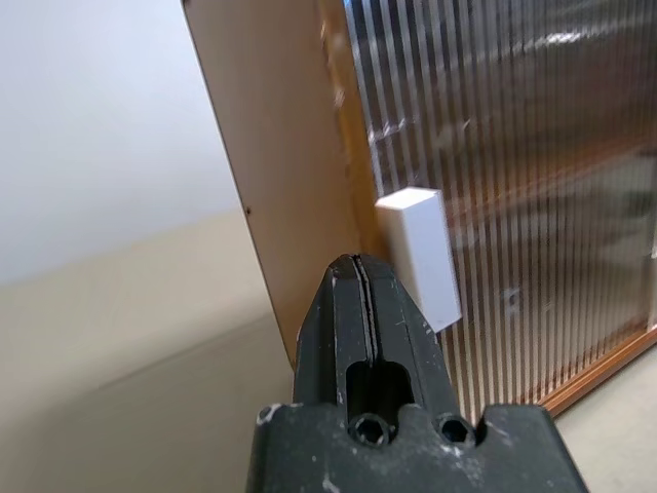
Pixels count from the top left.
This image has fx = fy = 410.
<question>For this image, determine the depth of the white handle near (420, 252).
A: 29.4 cm
B: 14.1 cm</question>
<answer>B</answer>
<question>Find the real distance, not the image one, between the point at (547, 286) and the white handle near (420, 252).
A: 5.9 cm
B: 11.3 cm</question>
<answer>B</answer>
<question>is the point at (407, 169) nearer to camera compared to the point at (547, 286)
A: Yes
B: No</question>
<answer>A</answer>
<question>Under 40 cm from the camera, the point at (513, 376)?
A: No
B: Yes</question>
<answer>B</answer>
<question>Tell me: the point at (447, 15) or the point at (310, 329), which is nearer the camera?
A: the point at (447, 15)
B: the point at (310, 329)</question>
<answer>B</answer>
<question>In this picture, how far from the camera is the point at (510, 213)?
A: 18.4 cm
B: 9.1 cm</question>
<answer>A</answer>
